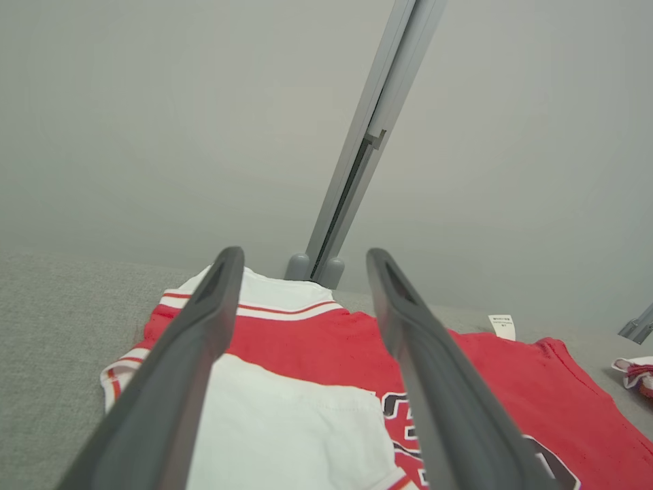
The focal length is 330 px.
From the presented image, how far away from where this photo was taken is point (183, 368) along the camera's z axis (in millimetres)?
68

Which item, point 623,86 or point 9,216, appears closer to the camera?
point 9,216

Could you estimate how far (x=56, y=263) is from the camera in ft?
0.902

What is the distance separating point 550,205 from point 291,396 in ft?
2.420

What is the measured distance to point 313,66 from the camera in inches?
18.86

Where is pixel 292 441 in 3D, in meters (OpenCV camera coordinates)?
(-0.019, 0.110, 0.190)

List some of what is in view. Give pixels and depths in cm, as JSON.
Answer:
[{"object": "red jersey", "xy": [317, 348], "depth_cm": 26.3}]

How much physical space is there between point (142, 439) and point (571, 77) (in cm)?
77.4

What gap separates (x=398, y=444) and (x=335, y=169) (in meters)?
0.443

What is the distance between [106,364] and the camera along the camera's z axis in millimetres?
204

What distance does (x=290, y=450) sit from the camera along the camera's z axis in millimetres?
185

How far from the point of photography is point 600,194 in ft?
2.402

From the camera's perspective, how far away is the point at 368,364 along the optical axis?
0.874 ft

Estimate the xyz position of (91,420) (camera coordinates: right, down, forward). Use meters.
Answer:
(-0.125, 0.094, 0.173)

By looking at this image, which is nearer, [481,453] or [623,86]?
[481,453]

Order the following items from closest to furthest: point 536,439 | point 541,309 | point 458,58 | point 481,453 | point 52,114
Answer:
point 481,453
point 536,439
point 52,114
point 458,58
point 541,309

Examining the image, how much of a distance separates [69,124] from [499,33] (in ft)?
2.168

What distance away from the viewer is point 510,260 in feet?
2.553
